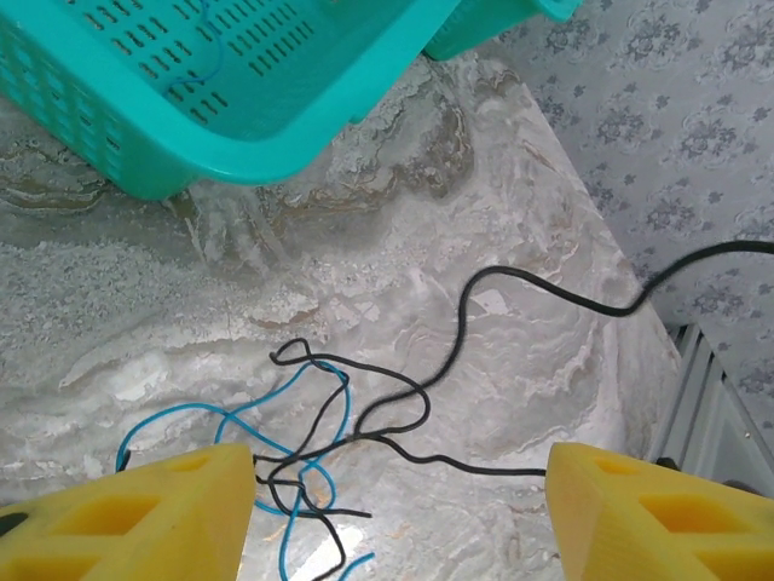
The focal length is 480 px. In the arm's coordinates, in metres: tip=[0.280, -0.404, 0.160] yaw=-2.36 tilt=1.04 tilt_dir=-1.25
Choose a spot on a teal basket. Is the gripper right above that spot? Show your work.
Teal basket: at (286, 69)
Where the gripper would land: (196, 489)
Error right in the image: about 0.008 m
Error up in the image: about 0.236 m
Image right, in the arm's axes = (cos(yaw), sin(yaw)) = (cos(-2.36), sin(-2.36)) = (-0.710, -0.704)
Image up, in the arm's axes = (-sin(yaw), cos(yaw)) = (0.704, -0.710)
Move = error right * image right + error up * image up = 0.008 * (-0.710, -0.704) + 0.236 * (0.704, -0.710) = (0.160, -0.173) m
Target = tip + move = (0.280, -0.404) + (0.160, -0.173) = (0.440, -0.577) m
Distance to move = sqrt(0.160^2 + (-0.173)^2) = 0.236 m
Lined up (within 0.02 m)? 0.236 >= 0.02, so no
